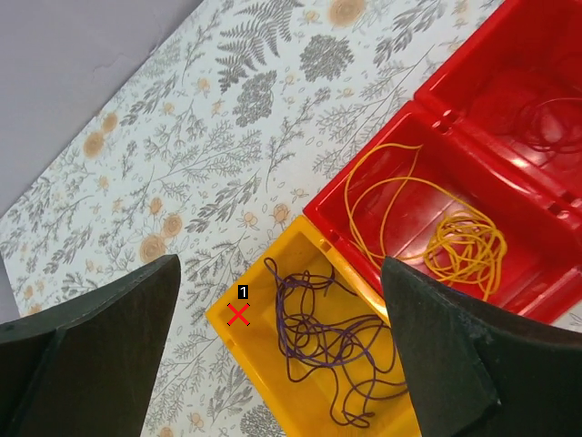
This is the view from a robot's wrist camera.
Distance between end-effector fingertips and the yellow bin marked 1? The gap is 180mm.
